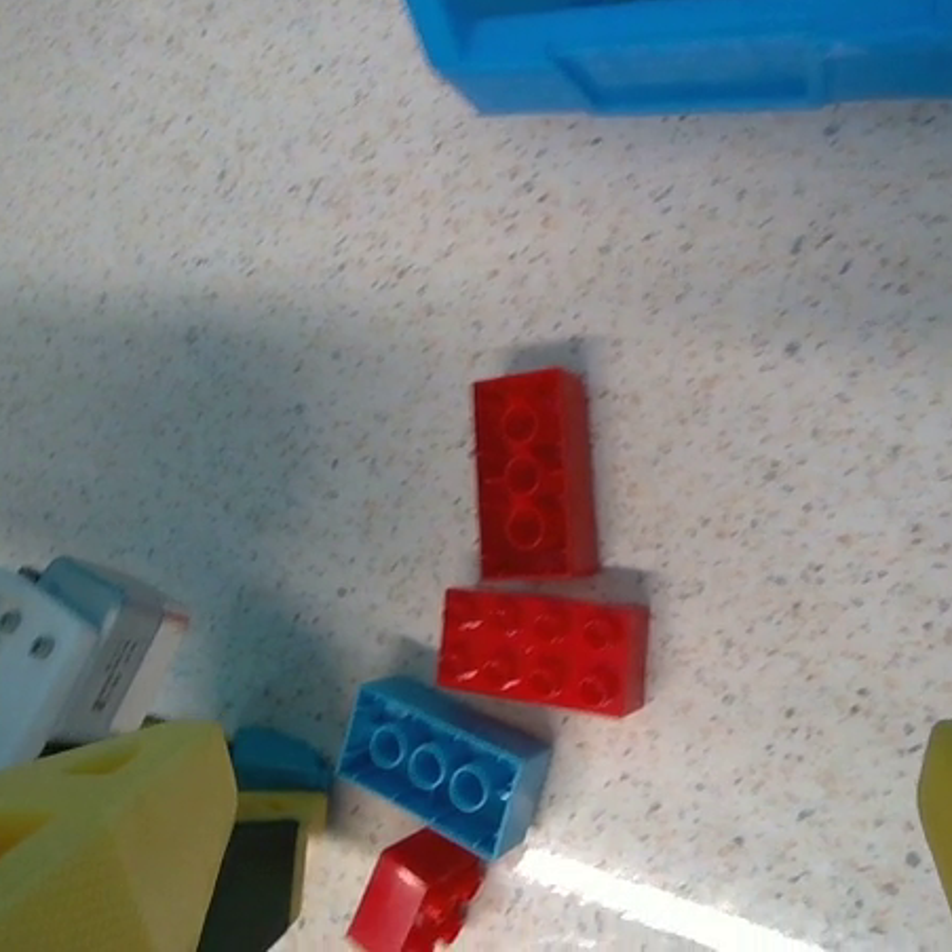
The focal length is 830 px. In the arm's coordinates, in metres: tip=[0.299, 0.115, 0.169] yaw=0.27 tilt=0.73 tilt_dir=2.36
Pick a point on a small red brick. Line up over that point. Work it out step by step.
Small red brick: pixel (414, 896)
Going straight down, the gripper lands at: (798, 653)
Offset right in the picture: about -0.110 m
Offset up in the picture: about -0.071 m
Picture right, in the arm's axes = (cos(yaw), sin(yaw)) = (cos(0.27), sin(0.27)) = (0.964, 0.267)
Picture up, in the arm's axes = (-sin(yaw), cos(yaw)) = (-0.267, 0.964)
Move = offset right * picture right + offset up * picture up = -0.110 * (0.964, 0.267) + (-0.071) * (-0.267, 0.964) = (-0.087, -0.098) m
New position = tip + move = (0.299, 0.115) + (-0.087, -0.098) = (0.212, 0.017) m
Length of the move = sqrt((-0.087)^2 + (-0.098)^2) = 0.131 m
Lined up before the move (within 0.02 m)? 0.131 >= 0.02, so no
